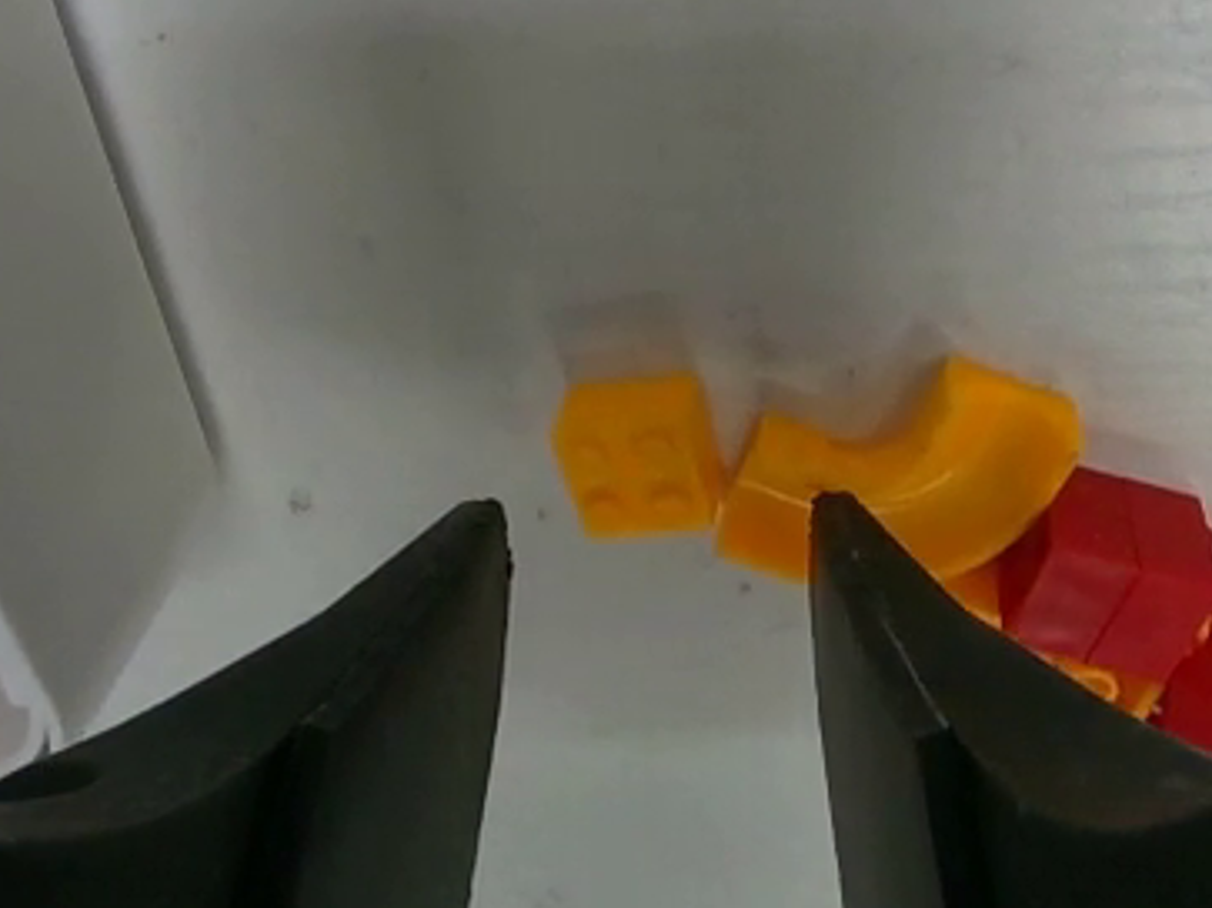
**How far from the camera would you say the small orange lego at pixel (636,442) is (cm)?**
Depth: 15.3 cm.

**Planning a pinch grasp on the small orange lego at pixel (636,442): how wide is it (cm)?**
1.8 cm

